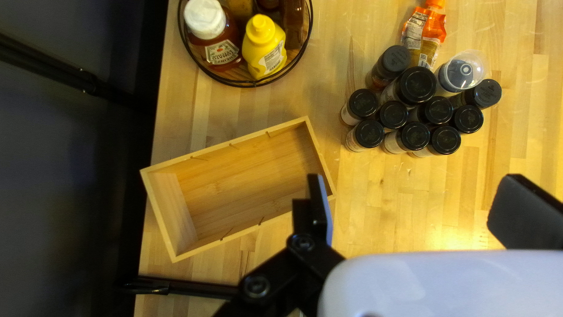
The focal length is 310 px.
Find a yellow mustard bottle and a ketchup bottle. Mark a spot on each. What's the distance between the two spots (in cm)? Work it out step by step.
Yellow mustard bottle: pixel (264, 47), depth: about 43.6 cm
Ketchup bottle: pixel (213, 35), depth: about 43.0 cm
Offset in the image plane: about 7.1 cm
Depth offset = 43.6 - 43.0 = 0.6 cm
Total distance = sqrt(offset in the image plane^2 + depth offset^2) = sqrt(7.1^2 + 0.6^2) = 7.1 cm
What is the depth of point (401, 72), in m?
0.469
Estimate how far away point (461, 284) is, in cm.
7.1
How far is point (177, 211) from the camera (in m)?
0.515
